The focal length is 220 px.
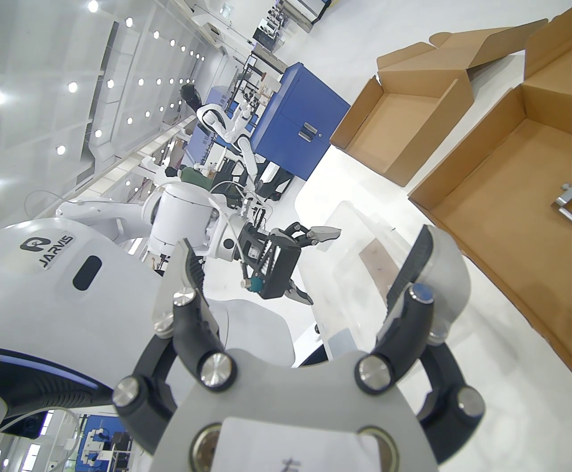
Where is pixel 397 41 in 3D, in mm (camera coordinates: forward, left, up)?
(1966, -979, 1726)

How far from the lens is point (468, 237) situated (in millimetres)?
327

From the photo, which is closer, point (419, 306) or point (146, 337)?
point (419, 306)

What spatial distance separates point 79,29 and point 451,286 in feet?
15.469

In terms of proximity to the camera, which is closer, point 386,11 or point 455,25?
point 455,25

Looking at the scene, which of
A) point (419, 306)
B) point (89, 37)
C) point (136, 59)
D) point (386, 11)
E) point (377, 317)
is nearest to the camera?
point (419, 306)

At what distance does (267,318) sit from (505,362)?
0.428 m

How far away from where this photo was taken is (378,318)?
0.400 m

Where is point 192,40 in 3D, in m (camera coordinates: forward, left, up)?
(4.665, 2.353, 4.201)

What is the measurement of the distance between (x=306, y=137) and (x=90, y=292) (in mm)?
1327

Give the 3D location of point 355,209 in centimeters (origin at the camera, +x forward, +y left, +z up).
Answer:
(44.7, -12.9, 3.0)

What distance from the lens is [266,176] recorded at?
7.364 ft

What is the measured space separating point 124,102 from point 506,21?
5.510m

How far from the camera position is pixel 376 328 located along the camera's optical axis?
0.395 meters

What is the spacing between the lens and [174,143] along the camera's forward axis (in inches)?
191.62

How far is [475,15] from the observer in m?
1.351

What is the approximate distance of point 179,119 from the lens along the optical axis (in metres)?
5.334

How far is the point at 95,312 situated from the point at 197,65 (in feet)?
20.871

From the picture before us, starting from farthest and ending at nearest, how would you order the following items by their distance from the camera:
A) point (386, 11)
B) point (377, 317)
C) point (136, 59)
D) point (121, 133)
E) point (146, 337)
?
point (121, 133) > point (136, 59) > point (386, 11) > point (377, 317) > point (146, 337)

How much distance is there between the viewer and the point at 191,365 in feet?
0.206

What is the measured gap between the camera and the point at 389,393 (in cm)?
5.4

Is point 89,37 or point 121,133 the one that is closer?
point 89,37

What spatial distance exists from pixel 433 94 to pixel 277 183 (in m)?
1.906
